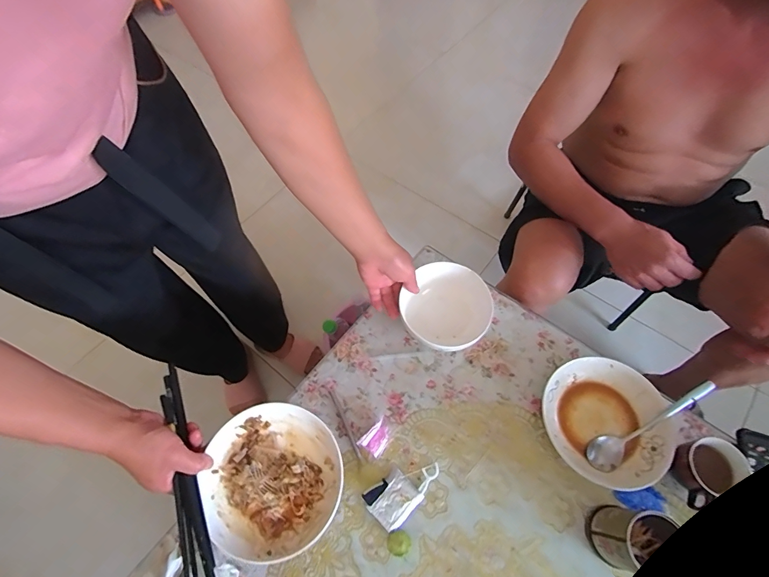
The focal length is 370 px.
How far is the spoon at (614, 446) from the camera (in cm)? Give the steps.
Edges: (585, 455), (716, 389)
Real span parallel to the image plane ≈ 20.3 cm
Apparent span = √((716 − 585)² + (455 − 389)²) = 147 px
Distance from the camera = focal length × real span ÷ apparent span = 370 × 20.3 ÷ 147 = 51.1 cm
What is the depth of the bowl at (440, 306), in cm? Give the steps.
Edges: (399, 306), (494, 306)
Real span parallel to the image plane ≈ 15.3 cm
Apparent span = 494 − 399 = 95 px
Distance from the camera = focal length × real span ÷ apparent span = 370 × 15.3 ÷ 95 = 59.6 cm
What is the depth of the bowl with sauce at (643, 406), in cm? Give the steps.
Edges: (543, 424), (679, 424)
Real span parallel to the image plane ≈ 19.4 cm
Apparent span = 679 − 543 = 136 px
Distance from the camera = focal length × real span ÷ apparent span = 370 × 19.4 ÷ 136 = 52.8 cm
